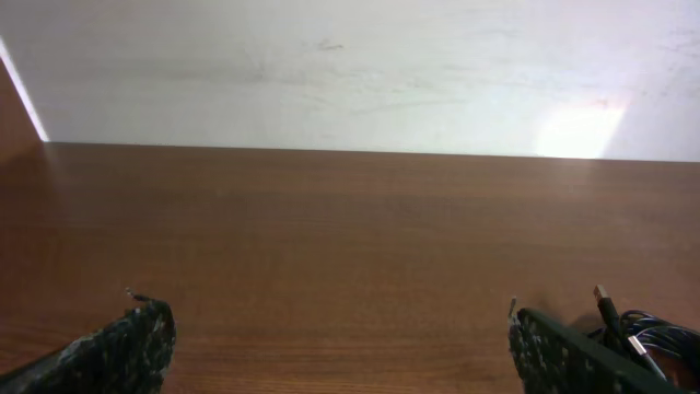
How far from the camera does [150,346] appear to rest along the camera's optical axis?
8.4 cm

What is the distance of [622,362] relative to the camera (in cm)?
6.7

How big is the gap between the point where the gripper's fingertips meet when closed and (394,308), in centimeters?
23.4

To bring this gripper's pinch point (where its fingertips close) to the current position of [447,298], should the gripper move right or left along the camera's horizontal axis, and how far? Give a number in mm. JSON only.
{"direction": "right", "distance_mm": 91}

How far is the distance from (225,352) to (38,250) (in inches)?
10.02

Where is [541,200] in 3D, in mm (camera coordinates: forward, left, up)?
(490, -265, -5)

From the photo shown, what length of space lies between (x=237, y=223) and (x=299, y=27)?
0.31 m

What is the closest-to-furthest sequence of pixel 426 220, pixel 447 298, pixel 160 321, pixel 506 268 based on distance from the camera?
pixel 160 321 < pixel 447 298 < pixel 506 268 < pixel 426 220

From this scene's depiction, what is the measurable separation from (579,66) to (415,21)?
0.27 metres

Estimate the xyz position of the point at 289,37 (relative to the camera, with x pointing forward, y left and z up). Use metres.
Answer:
(0.538, 0.093, 0.242)

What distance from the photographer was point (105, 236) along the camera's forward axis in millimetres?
388

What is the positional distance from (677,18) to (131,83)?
83.6cm

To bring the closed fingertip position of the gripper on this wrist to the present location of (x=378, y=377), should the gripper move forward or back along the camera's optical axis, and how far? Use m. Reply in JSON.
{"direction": "forward", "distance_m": 0.165}

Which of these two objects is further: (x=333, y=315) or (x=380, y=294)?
(x=380, y=294)

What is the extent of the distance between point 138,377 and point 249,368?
0.20 m

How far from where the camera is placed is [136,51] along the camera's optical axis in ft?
1.81

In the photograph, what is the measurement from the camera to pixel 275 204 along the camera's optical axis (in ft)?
1.50

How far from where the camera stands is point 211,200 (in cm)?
46.1

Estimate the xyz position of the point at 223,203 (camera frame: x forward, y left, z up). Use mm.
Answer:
(456, 163, -7)

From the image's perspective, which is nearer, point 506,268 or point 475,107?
point 506,268

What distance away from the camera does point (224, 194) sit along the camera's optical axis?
475mm

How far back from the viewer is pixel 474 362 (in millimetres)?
273

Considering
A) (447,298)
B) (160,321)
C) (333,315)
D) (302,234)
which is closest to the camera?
(160,321)

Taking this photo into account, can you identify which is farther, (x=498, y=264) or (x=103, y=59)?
(x=103, y=59)

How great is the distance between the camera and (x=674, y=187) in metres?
0.54

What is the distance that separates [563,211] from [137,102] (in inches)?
26.63

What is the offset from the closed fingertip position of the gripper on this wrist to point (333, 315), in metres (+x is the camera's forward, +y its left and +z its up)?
(0.212, 0.014, -0.069)
